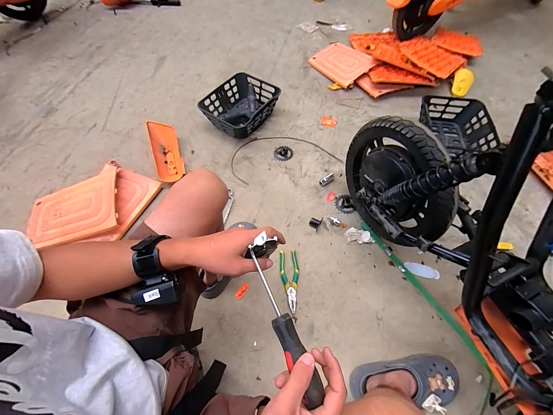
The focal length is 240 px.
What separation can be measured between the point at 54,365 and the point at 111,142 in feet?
3.567

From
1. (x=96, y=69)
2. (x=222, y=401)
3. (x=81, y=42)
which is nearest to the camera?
(x=222, y=401)

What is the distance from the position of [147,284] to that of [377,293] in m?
0.688

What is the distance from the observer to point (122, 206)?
89.6 cm

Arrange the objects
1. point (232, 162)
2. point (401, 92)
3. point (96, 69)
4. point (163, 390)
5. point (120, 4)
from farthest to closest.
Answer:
1. point (120, 4)
2. point (96, 69)
3. point (401, 92)
4. point (232, 162)
5. point (163, 390)

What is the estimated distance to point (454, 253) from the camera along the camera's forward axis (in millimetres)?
547

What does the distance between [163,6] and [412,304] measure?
2.397 meters

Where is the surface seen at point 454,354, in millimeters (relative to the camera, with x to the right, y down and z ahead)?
(512, 421, 679)

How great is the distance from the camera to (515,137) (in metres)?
0.335

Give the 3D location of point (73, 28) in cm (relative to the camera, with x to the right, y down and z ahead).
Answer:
(-138.4, -122.4, 161.9)

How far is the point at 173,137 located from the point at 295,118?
1.902ft

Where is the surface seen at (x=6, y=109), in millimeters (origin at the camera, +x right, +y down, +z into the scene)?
(-1402, -510, 1228)

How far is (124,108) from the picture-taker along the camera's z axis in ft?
4.032

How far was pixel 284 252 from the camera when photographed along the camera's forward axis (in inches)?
32.30

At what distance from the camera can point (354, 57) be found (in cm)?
133.5

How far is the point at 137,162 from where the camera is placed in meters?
1.037

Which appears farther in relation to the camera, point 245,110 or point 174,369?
point 245,110

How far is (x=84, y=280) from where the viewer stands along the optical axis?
0.323 m

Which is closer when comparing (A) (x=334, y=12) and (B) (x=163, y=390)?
(B) (x=163, y=390)

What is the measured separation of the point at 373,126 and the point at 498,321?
0.565m

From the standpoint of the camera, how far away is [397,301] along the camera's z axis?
2.473 ft

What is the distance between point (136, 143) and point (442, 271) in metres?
1.327

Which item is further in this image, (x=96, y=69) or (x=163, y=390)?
(x=96, y=69)
